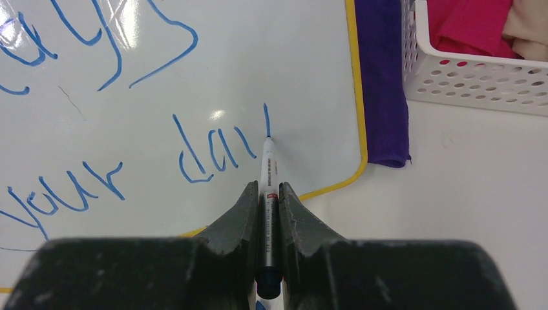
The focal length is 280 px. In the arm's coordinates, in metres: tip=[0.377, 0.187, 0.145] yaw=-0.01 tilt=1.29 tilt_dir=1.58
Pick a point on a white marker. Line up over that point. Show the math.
White marker: at (268, 194)
Going straight down, the gripper lands at: (269, 187)
Error right in the picture ≈ 0.000 m
Error up in the picture ≈ -0.008 m
Picture right, in the arm's axes = (cos(yaw), sin(yaw)) = (cos(-0.01), sin(-0.01)) = (1.000, -0.010)
Picture up, in the arm's axes = (-sin(yaw), cos(yaw)) = (0.010, 1.000)
Move = error right × picture right + error up × picture up = 0.000 × (1.000, -0.010) + (-0.008) × (0.010, 1.000) = (0.000, -0.008) m
Target = tip + move = (0.377, 0.187) + (0.000, -0.008) = (0.377, 0.179) m
Length of the move = √(0.000² + (-0.008)²) = 0.008 m
Lined up already (within 0.02 m)? 0.008 < 0.02, so yes
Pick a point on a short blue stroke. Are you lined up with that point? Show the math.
Short blue stroke: at (266, 119)
Going straight down, the gripper lands at: (269, 187)
Error right in the picture ≈ -0.006 m
Error up in the picture ≈ 0.066 m
Picture right, in the arm's axes = (cos(yaw), sin(yaw)) = (cos(-0.01), sin(-0.01)) = (1.000, -0.010)
Picture up, in the arm's axes = (-sin(yaw), cos(yaw)) = (0.010, 1.000)
Move = error right × picture right + error up × picture up = -0.006 × (1.000, -0.010) + 0.066 × (0.010, 1.000) = (-0.005, 0.066) m
Target = tip + move = (0.377, 0.187) + (-0.005, 0.066) = (0.372, 0.253) m
Length of the move = √((-0.005)² + 0.066²) = 0.066 m
Lined up (within 0.02 m)? 0.066 ≥ 0.02, so no
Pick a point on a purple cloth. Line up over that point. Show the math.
Purple cloth: at (382, 84)
Going straight down, the gripper lands at: (269, 187)
Error right in the picture ≈ 0.116 m
Error up in the picture ≈ 0.151 m
Picture right, in the arm's axes = (cos(yaw), sin(yaw)) = (cos(-0.01), sin(-0.01)) = (1.000, -0.010)
Picture up, in the arm's axes = (-sin(yaw), cos(yaw)) = (0.010, 1.000)
Move = error right × picture right + error up × picture up = 0.116 × (1.000, -0.010) + 0.151 × (0.010, 1.000) = (0.118, 0.150) m
Target = tip + move = (0.377, 0.187) + (0.118, 0.150) = (0.495, 0.337) m
Length of the move = √(0.118² + 0.150²) = 0.191 m
Lined up already (within 0.02 m)? 0.191 ≥ 0.02, so no
